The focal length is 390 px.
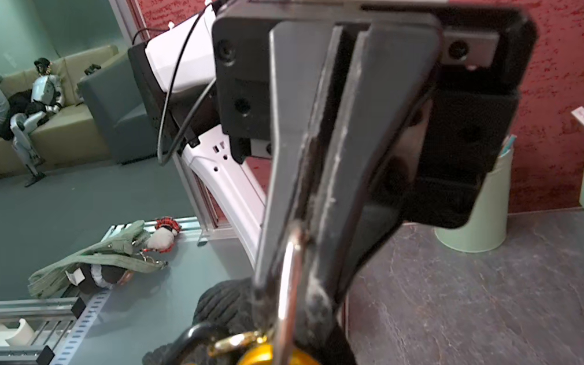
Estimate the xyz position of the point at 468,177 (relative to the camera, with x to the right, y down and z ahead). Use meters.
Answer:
(0.058, -0.001, 0.138)

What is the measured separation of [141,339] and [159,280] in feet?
0.44

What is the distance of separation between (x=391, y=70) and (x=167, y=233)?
0.79m

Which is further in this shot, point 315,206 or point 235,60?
point 235,60

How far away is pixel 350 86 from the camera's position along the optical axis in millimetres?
101

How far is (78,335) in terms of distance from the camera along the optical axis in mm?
674

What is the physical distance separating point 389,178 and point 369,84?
38 mm

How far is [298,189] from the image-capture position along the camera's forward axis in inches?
3.43

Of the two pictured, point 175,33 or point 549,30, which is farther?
point 549,30

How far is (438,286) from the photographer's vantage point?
61.1 cm

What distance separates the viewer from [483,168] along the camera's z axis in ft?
0.45

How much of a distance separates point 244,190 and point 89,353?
0.44 metres

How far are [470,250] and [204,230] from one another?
512 millimetres

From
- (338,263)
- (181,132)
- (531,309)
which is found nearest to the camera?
(338,263)

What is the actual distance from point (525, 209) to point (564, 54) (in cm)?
26.4

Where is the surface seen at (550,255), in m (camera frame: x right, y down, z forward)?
(0.378, 0.103, 0.616)

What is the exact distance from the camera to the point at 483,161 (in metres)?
0.14

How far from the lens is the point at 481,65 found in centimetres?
12.8

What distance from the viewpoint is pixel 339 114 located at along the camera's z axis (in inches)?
3.82

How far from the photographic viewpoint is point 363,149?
0.09 meters

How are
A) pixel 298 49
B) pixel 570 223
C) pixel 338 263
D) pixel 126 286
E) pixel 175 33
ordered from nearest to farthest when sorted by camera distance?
pixel 338 263 → pixel 298 49 → pixel 175 33 → pixel 570 223 → pixel 126 286

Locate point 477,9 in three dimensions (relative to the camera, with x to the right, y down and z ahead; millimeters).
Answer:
(55, -48, 126)

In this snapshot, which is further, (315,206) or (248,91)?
(248,91)
